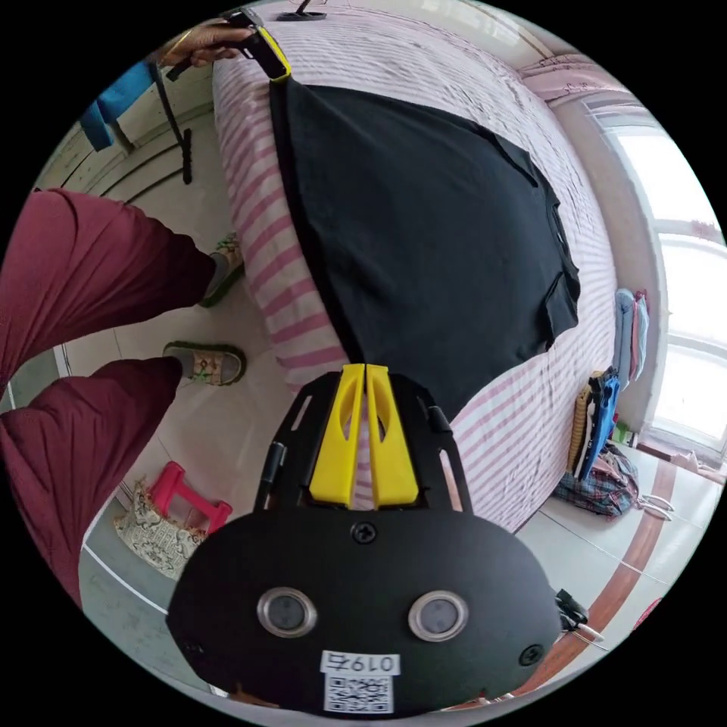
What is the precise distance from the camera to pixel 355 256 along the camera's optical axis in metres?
0.181

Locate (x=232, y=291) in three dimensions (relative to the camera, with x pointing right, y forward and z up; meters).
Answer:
(-0.452, 0.603, 0.264)

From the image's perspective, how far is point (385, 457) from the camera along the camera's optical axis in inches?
2.77

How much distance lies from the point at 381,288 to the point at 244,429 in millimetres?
781

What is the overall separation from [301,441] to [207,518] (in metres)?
1.152

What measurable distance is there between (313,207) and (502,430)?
0.422m

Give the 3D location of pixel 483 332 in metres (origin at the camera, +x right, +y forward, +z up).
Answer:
(0.161, 0.265, 0.051)

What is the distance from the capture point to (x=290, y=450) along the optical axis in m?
0.071

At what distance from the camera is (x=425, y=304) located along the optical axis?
0.219m

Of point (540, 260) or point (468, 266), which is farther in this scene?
point (540, 260)

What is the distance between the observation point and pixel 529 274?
29.2cm

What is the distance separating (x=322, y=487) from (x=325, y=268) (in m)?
0.171

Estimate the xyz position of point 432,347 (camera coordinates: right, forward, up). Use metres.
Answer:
(0.073, 0.231, 0.025)

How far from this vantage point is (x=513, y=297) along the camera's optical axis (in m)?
0.281

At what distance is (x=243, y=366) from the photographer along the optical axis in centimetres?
65.5

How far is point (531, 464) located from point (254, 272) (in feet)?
2.173

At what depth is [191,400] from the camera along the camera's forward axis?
0.637 metres

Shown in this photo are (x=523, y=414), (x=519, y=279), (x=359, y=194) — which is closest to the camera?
(x=359, y=194)

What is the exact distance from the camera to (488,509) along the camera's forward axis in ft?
1.180

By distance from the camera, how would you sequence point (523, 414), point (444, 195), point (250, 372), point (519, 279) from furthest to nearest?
point (250, 372) → point (523, 414) → point (519, 279) → point (444, 195)

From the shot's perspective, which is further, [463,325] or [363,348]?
[463,325]

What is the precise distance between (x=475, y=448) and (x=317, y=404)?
12.07 inches
